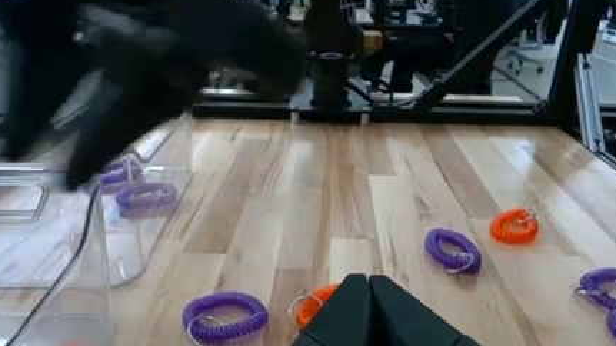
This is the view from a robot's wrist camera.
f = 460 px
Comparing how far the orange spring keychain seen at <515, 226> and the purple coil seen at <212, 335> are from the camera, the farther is the orange spring keychain.
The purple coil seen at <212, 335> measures 5.3 cm across.
